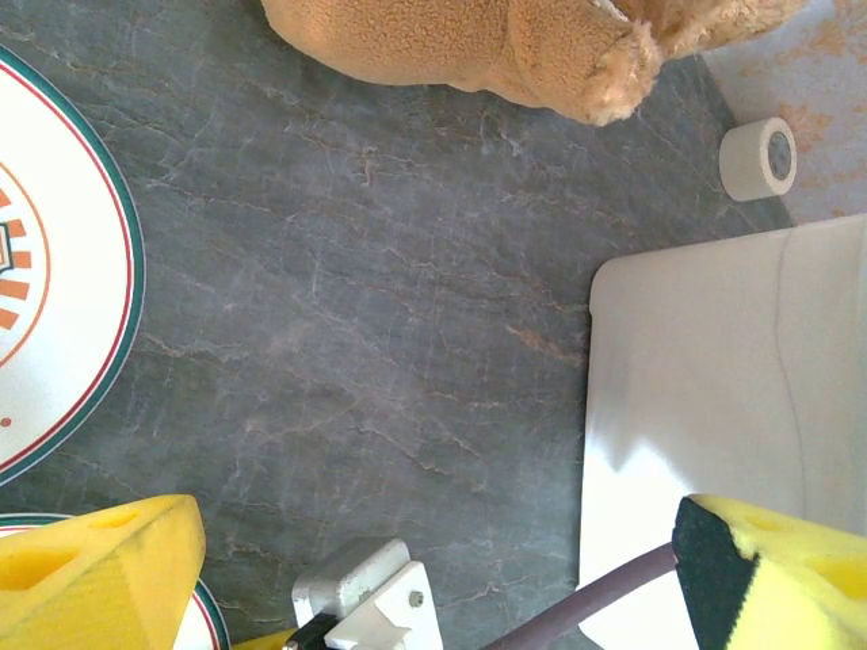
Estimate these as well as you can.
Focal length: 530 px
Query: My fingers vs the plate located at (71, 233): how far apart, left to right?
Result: The side-to-side move that centers the gripper on the plate located at (71, 233) is 14.3 centimetres to the left.
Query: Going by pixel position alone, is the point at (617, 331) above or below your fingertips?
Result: In the camera image, the point at (617, 331) is above the fingertips.
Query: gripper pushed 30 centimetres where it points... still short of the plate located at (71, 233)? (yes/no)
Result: No
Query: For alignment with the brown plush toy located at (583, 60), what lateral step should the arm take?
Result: Lining my fingers up with the brown plush toy located at (583, 60) takes a sideways move of 6.0 centimetres to the right.
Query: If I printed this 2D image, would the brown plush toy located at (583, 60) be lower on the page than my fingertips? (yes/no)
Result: No.
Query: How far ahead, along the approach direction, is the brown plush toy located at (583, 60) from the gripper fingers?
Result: Along the tool axis, the brown plush toy located at (583, 60) sits beyond the tool tip by 17.3 centimetres.
